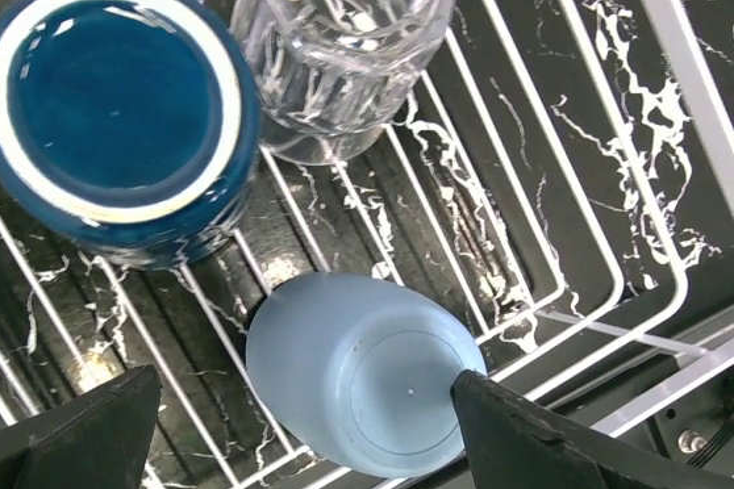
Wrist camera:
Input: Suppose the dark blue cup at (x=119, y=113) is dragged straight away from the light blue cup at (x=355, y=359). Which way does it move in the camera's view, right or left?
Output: Left
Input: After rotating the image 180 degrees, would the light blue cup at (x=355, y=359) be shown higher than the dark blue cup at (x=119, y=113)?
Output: Yes
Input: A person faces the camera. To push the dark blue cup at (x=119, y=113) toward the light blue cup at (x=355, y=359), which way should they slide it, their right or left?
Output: Left
